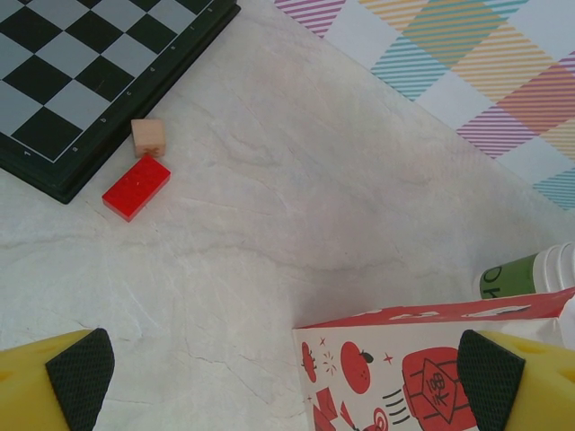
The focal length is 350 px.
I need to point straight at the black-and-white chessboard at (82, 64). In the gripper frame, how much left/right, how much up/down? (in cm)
19.6 left, then 5.7 up
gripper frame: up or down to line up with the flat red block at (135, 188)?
down
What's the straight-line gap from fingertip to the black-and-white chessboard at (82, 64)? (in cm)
36.7
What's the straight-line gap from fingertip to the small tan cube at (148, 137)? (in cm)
31.5
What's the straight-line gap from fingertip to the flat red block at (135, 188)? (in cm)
29.7
